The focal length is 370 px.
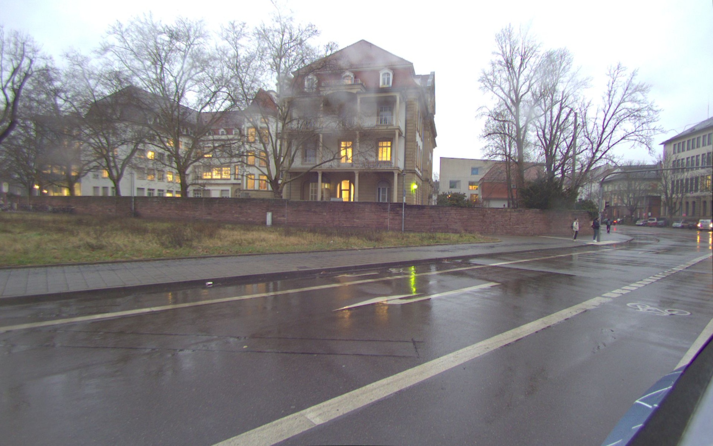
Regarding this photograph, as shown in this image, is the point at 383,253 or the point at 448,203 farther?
the point at 448,203

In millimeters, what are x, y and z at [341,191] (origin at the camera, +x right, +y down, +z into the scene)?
(-1318, -3182, 45123)

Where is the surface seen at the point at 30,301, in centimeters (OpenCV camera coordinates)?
(-551, 136, 632)

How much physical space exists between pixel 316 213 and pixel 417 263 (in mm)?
20074

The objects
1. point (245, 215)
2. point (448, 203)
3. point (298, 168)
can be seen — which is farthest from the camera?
point (298, 168)

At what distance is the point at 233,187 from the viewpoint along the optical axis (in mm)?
74542

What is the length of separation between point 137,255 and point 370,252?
25.1ft

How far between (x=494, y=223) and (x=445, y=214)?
434 cm

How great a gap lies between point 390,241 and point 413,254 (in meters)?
3.89

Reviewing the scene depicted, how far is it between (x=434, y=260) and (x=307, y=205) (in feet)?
66.0

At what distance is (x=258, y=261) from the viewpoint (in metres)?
10.8

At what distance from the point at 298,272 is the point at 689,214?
9579cm

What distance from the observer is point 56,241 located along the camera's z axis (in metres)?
11.0

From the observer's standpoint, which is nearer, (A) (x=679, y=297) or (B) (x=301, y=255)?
(A) (x=679, y=297)

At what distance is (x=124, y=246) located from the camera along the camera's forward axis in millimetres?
11144

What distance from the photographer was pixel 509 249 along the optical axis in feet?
57.6

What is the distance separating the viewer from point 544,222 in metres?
32.7

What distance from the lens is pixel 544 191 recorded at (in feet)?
106

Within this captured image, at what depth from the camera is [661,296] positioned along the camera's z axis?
7.58 metres

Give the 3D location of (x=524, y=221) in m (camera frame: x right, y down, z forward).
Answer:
(14.91, 0.24, 31.87)

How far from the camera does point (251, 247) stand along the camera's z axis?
41.3 ft

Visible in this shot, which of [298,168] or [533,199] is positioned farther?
[298,168]

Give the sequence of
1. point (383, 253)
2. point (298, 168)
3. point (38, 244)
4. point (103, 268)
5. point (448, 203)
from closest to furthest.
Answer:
point (103, 268) → point (38, 244) → point (383, 253) → point (448, 203) → point (298, 168)
